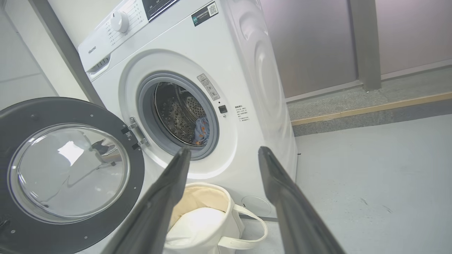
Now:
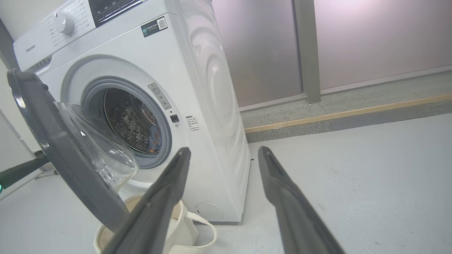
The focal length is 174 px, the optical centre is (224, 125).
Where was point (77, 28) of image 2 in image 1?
[132, 25]
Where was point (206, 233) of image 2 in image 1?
[253, 227]
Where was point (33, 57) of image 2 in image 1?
[94, 58]
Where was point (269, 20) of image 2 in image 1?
[316, 0]
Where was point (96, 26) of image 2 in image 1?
[149, 21]
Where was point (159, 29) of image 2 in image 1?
[210, 15]
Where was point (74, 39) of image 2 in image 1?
[129, 37]
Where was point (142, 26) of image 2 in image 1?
[192, 15]
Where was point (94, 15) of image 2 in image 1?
[147, 10]
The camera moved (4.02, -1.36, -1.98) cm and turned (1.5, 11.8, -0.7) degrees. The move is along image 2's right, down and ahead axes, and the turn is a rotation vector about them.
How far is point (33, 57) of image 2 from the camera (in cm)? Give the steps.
Match in image 1: (94, 58)
Lens distortion: too large to triangulate
Depth ≈ 51.1 cm
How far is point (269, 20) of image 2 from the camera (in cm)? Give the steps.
Match in image 1: (316, 0)
Lens distortion: small
Without the rotation = (316, 0) rotated by (-1.5, -11.8, 0.7) degrees = (274, 17)
Shift in x = 274 − 269 = 5 px, too small to triangulate
Depth ≈ 110.1 cm
